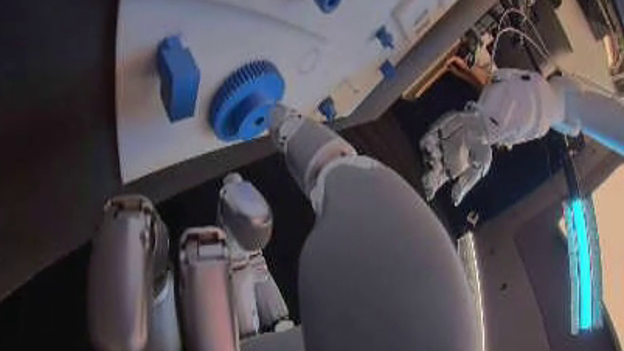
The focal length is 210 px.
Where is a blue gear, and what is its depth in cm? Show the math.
Location: (244, 97)
Edge pixels: (215, 135), (278, 72)
Span in pixels = √((278 - 215)² + (135 - 72)²) = 89 px
Physical span ≈ 5.5 cm
Depth = focal length · physical span / span in pixels = 210 · 5.5 / 89 = 13.0 cm
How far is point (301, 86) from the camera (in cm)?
19.4
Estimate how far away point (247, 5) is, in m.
0.085
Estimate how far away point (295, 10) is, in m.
0.106
